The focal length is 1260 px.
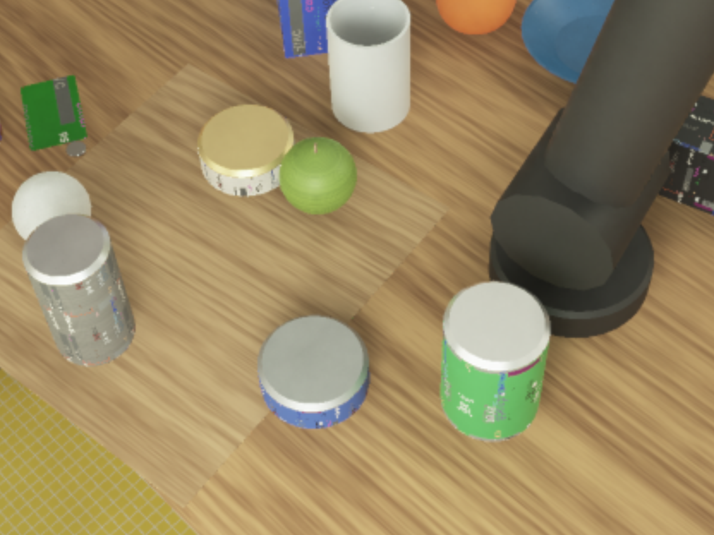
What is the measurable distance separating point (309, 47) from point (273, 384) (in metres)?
0.38

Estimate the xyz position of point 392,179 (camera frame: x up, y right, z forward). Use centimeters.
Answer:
(7.8, 3.1, 110.6)

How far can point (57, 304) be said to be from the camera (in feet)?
3.04

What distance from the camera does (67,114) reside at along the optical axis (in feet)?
3.82

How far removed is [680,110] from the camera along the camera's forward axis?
32.01 inches

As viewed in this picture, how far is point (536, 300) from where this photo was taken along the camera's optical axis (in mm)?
897

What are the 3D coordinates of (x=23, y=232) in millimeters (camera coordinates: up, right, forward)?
(29, -278, 1035)

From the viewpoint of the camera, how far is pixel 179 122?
1.15 metres

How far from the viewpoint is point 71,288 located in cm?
91.1

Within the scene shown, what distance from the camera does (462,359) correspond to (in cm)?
87.7

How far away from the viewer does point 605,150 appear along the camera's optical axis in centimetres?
85.1

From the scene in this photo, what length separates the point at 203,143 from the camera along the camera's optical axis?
109.1 cm

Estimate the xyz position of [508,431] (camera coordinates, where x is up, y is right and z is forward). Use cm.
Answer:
(-11.9, 11.1, 94.3)
